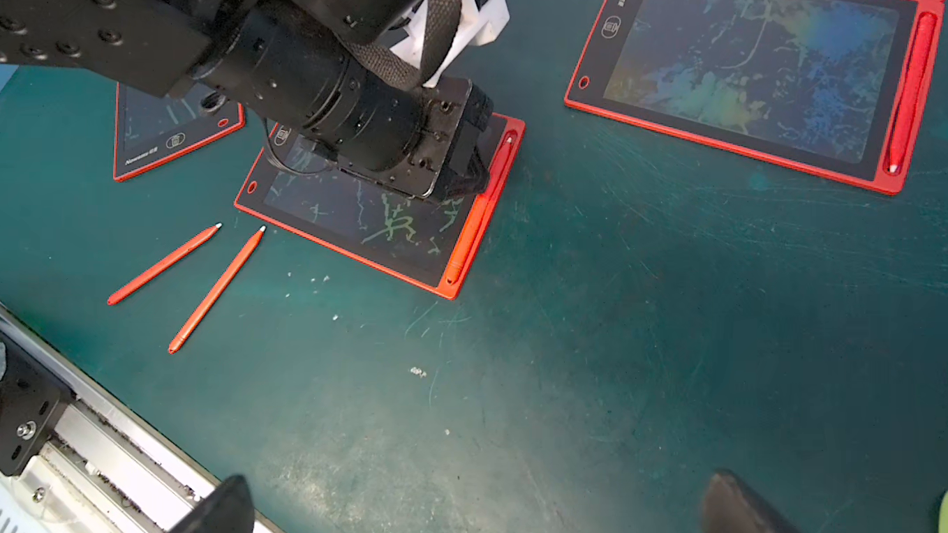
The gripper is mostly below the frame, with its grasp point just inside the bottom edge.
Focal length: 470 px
[request] How far left or right should I steer the arm to line up with the red stylus at (x=180, y=253)?
[reply] left by 25.9 cm
[request] remaining fingertip advance to the red stylus at (x=180, y=253)?
[reply] 30.1 cm
